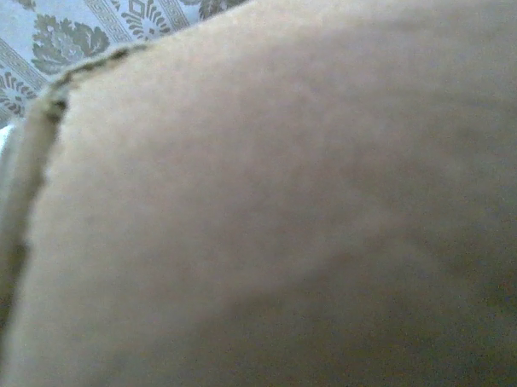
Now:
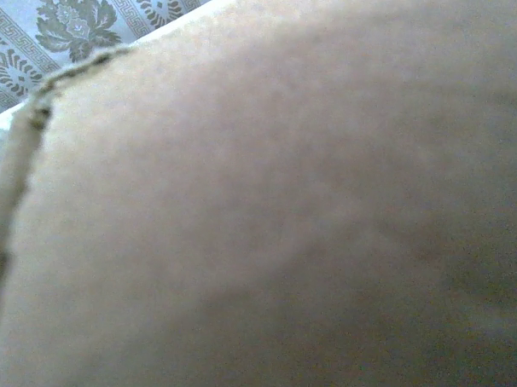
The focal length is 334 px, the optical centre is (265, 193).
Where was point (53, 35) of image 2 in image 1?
[48, 59]
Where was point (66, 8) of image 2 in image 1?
[61, 34]
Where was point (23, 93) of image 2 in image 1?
[20, 111]
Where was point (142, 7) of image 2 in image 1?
[134, 33]
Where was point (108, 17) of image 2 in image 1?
[101, 43]
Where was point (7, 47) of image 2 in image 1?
[4, 70]
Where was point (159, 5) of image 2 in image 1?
[151, 31]
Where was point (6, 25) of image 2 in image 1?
[3, 51]
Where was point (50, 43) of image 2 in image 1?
[46, 67]
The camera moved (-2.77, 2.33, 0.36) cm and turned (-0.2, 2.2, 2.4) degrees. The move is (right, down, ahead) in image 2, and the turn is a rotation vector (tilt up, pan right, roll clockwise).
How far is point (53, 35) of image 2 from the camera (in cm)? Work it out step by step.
In image 1: (48, 59)
Lens distortion: small
With the camera's turn undone = (48, 59) rotated by (0.2, -2.2, -2.4) degrees = (23, 64)
Disparity in x = 23 - 53 = -30 px
Pixels from centre = 23 - 265 = -242 px
Depth = (focal length · move right - pixels from centre · move ahead) / disparity = (334 · (-2.77) - (-242) · 0.36) / (-30) = (-925.18 - (-87.12)) / (-30) = -838.06 / (-30) = 27.9 cm
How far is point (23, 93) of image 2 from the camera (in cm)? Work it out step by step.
In image 1: (20, 111)
Lens distortion: small
With the camera's turn undone = (20, 111) rotated by (0.2, -2.2, -2.4) degrees = (-4, 118)
Disparity in x = -4 - 23 = -27 px
Pixels from centre = -4 - 265 = -269 px
Depth = (focal length · move right - pixels from centre · move ahead) / disparity = (334 · (-2.77) - (-269) · 0.36) / (-27) = (-925.18 - (-96.84)) / (-27) = -828.34 / (-27) = 30.7 cm
